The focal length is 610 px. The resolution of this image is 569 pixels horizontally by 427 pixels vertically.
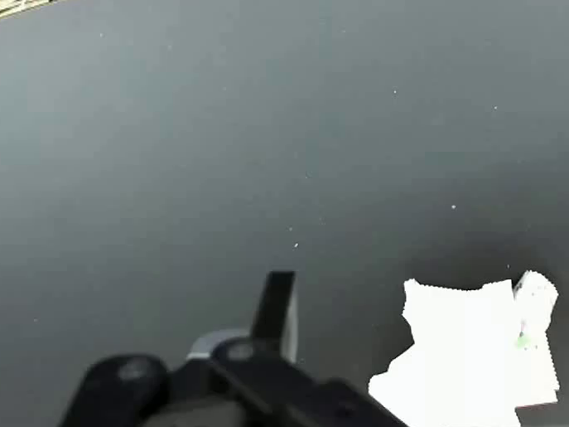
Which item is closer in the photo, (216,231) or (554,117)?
(554,117)

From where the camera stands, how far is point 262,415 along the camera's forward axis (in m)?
0.100

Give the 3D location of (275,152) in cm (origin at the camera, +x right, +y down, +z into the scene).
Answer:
(-0.6, -4.5, 44.9)

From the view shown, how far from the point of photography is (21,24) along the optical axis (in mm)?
470

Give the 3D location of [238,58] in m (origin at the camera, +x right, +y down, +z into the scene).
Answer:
(-0.032, -0.110, 0.438)

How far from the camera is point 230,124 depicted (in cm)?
45.1

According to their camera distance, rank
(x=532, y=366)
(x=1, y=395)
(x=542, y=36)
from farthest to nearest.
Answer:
(x=1, y=395) > (x=532, y=366) > (x=542, y=36)

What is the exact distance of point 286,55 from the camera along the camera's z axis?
0.430 meters

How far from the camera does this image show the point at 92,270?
50.7cm

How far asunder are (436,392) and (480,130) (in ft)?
0.678

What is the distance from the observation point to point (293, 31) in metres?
0.425

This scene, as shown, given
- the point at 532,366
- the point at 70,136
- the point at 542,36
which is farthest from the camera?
the point at 70,136

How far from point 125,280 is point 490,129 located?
30.6 cm

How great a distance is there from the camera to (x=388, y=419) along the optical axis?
88 millimetres

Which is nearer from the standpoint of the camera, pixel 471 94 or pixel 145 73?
pixel 471 94

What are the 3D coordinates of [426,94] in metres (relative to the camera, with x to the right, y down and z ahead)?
(0.099, -0.082, 0.415)

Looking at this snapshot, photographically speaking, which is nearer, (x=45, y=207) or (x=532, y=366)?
(x=532, y=366)

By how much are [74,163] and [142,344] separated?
0.510ft

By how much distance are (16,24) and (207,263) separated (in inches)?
8.77

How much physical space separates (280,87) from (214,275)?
0.510ft

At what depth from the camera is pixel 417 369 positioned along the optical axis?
465 millimetres

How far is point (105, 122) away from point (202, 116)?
0.247ft

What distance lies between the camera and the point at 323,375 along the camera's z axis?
0.487 meters
